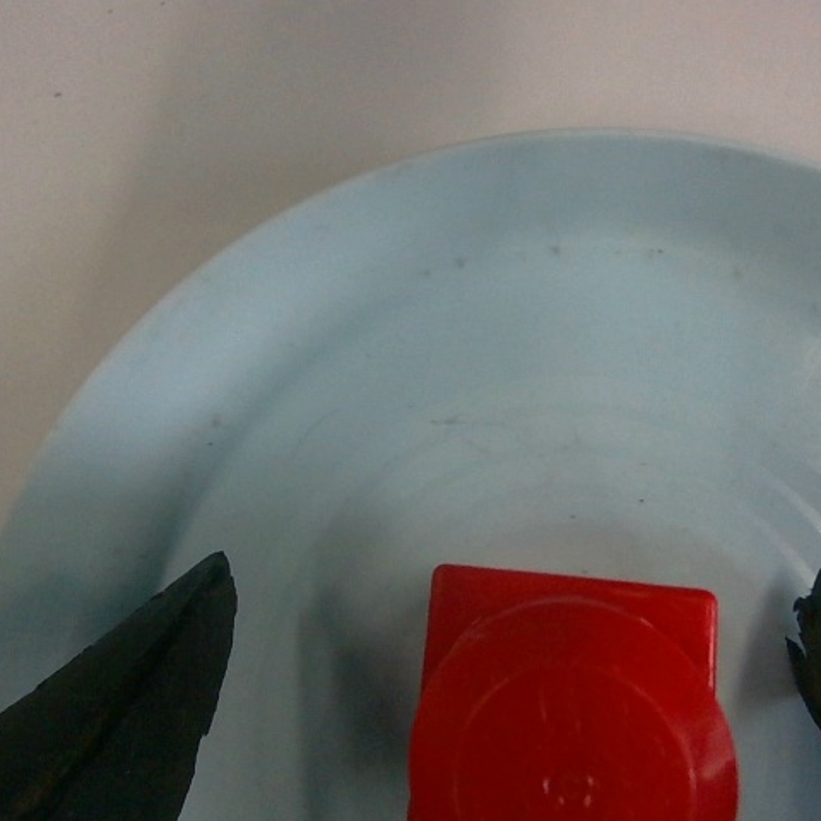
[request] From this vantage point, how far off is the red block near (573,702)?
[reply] That's 2.7 inches.
